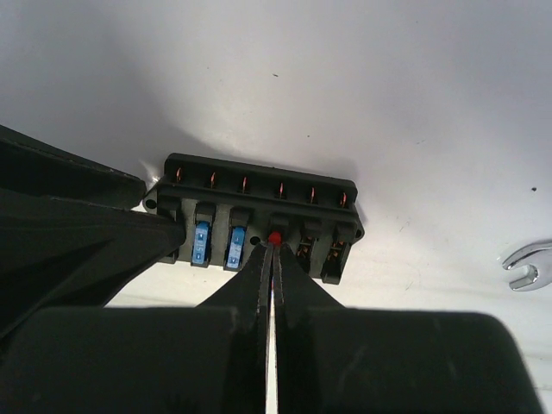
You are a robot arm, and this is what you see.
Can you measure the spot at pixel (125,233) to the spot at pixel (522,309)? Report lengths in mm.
245 mm

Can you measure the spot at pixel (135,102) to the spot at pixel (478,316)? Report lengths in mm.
158 mm

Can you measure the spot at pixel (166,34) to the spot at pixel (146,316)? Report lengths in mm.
139 mm

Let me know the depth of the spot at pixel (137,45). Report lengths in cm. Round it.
14 cm

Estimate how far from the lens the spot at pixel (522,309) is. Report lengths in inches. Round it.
9 in

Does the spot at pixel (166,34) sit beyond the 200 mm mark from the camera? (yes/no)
No

